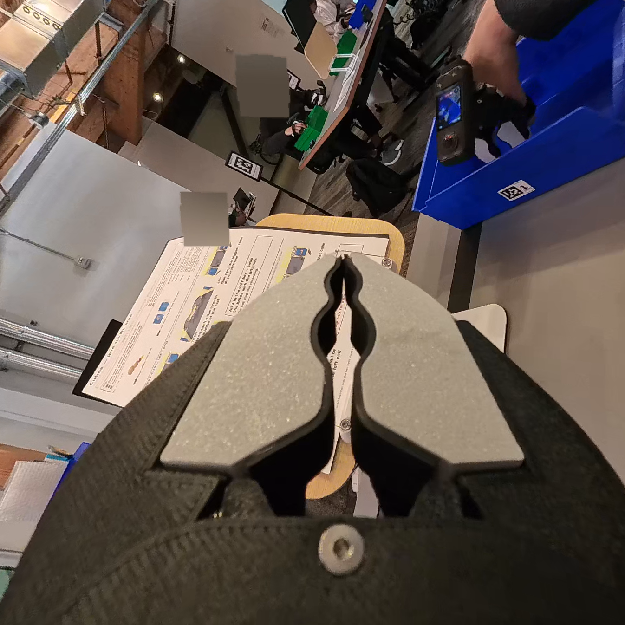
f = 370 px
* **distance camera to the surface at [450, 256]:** 62.4 centimetres
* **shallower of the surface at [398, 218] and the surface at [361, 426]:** the surface at [361, 426]
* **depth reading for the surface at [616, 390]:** 32.3 centimetres
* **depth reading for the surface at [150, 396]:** 7.9 centimetres
